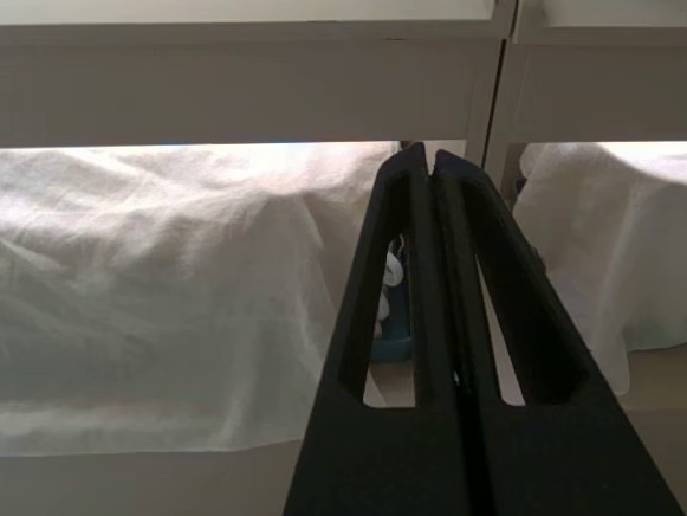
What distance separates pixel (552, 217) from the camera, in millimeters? 861 mm.
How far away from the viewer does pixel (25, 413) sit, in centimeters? 84.2 cm.
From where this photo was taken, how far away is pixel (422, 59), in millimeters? 498 mm.
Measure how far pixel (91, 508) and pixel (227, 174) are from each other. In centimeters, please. 47.3 cm.
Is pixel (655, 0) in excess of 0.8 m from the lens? No.
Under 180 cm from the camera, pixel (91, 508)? Yes.
